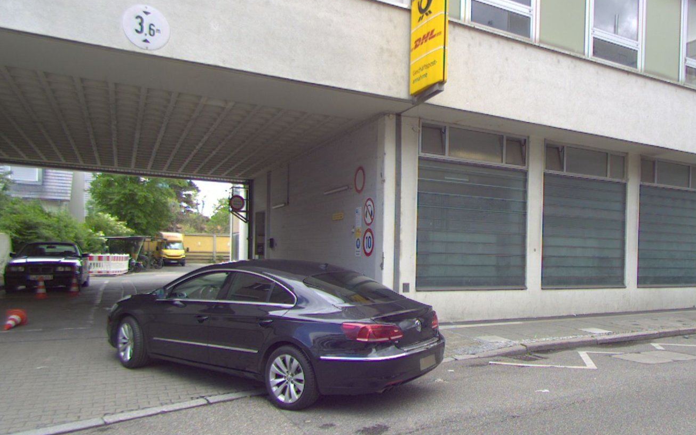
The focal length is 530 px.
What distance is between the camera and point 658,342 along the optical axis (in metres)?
8.74

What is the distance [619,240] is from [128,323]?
38.0 feet

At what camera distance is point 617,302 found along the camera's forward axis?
507 inches

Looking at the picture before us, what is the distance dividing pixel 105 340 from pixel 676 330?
1046cm

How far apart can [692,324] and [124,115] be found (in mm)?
13098

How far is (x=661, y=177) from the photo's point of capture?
1587cm

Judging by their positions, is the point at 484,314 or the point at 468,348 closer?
the point at 468,348

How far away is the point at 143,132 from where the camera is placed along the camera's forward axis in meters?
13.9

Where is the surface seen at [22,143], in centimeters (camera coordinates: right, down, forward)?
(-919, -197, 1646)

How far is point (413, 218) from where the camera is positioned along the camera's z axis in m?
10.7

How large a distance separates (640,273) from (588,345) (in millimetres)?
6037

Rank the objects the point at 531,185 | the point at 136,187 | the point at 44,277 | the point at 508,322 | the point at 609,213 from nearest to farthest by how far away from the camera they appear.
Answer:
the point at 508,322, the point at 531,185, the point at 609,213, the point at 44,277, the point at 136,187

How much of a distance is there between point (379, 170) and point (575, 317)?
543cm

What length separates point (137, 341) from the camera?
688 centimetres

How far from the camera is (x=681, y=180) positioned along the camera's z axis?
588 inches

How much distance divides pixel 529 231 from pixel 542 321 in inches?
87.8

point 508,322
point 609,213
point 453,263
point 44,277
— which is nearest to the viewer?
point 508,322

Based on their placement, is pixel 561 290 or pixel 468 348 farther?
pixel 561 290

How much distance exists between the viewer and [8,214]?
23103 millimetres

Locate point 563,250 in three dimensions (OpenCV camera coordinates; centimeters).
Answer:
(525, 75, 1227)

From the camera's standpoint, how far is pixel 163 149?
16401 millimetres

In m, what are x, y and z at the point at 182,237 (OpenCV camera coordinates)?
(-16.43, 2.01, 55.49)

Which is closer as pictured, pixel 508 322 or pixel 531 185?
pixel 508 322
